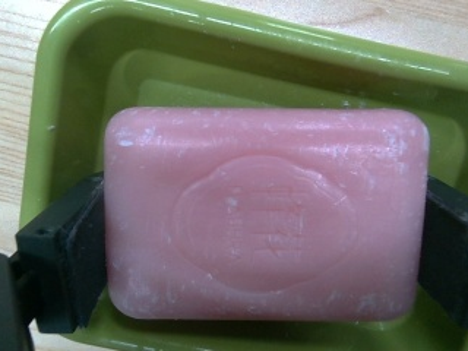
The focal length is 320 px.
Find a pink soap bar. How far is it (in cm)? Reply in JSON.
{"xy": [265, 199], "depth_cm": 6.8}
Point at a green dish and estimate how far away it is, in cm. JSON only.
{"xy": [151, 53], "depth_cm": 9.1}
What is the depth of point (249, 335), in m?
0.093
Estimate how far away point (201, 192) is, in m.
0.068
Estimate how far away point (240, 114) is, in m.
0.067
